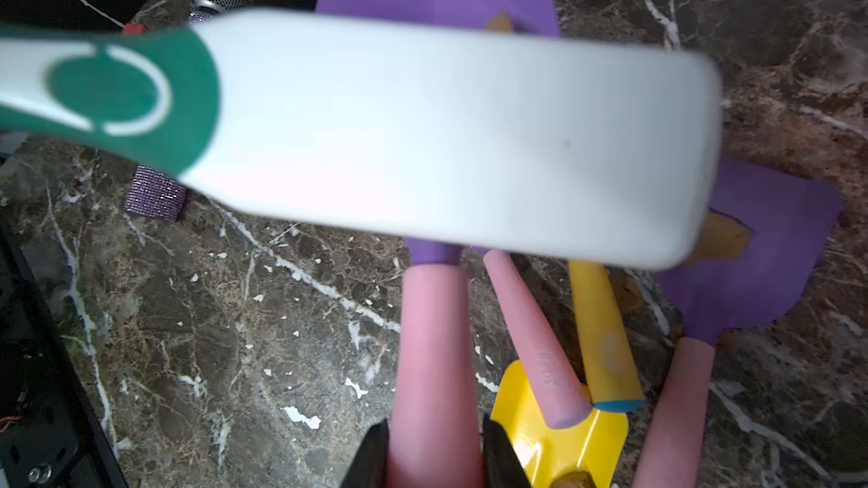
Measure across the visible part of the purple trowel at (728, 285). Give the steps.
Real size: about 17.9 cm
Endpoints: (632, 485), (782, 173)
Apparent size = sqrt((782 - 632)^2 + (485 - 173)^2) = 346 px
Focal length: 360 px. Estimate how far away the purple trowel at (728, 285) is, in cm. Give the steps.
Depth = focal length * real size / apparent size = 360 * 17.9 / 346 = 18.6 cm
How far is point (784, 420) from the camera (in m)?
0.189
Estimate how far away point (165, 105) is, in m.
0.062
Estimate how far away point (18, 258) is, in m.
0.371
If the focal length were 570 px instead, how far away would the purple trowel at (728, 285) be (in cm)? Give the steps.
Depth = focal length * real size / apparent size = 570 * 17.9 / 346 = 29.5 cm
